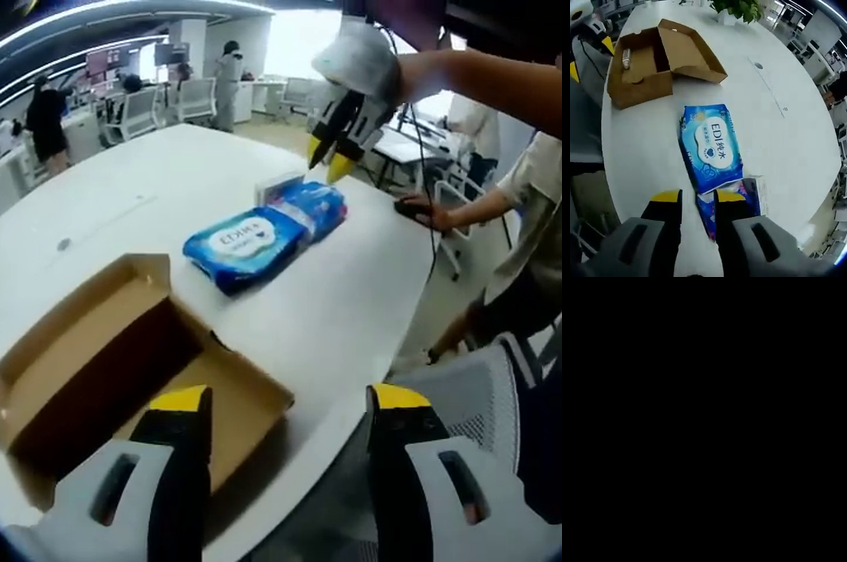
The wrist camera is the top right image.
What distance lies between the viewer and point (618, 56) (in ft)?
0.817

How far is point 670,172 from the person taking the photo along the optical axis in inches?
9.92

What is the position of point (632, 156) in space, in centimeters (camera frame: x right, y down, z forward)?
(-17.6, 4.2, 24.2)

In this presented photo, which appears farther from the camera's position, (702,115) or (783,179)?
(783,179)

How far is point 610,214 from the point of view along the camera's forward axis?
0.688 metres

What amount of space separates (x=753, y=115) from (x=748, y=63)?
0.254 meters

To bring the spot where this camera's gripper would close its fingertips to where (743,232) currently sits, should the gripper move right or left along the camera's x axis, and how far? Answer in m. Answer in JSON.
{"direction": "right", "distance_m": 0.021}

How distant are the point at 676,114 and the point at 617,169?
0.672 ft

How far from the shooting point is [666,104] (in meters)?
0.292

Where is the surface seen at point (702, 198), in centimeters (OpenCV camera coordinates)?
(-1.0, 12.1, 22.6)

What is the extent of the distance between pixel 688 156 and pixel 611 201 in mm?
1114

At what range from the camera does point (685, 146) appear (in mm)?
244

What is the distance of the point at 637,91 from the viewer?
0.229 metres

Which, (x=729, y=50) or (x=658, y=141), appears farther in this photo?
(x=729, y=50)

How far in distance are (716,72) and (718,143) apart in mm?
174

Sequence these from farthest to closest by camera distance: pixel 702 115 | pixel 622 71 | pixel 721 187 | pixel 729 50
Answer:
pixel 729 50
pixel 622 71
pixel 702 115
pixel 721 187

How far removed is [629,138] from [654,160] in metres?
0.085

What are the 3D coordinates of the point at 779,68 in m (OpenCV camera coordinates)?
(0.374, -0.350, 0.465)

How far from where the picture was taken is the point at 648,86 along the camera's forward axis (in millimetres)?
231

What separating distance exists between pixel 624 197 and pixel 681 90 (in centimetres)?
31.6

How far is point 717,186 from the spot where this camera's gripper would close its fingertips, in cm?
11.0

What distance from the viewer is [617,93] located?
200mm

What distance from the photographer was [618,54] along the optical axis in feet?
0.795

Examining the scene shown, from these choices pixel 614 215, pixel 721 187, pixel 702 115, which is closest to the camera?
pixel 721 187

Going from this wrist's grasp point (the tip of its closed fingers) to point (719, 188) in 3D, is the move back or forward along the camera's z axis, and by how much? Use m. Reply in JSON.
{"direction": "forward", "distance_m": 0.099}

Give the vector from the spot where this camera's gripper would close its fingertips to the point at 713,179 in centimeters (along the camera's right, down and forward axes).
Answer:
(1.1, 2.9, 10.5)

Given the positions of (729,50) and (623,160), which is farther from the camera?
(729,50)
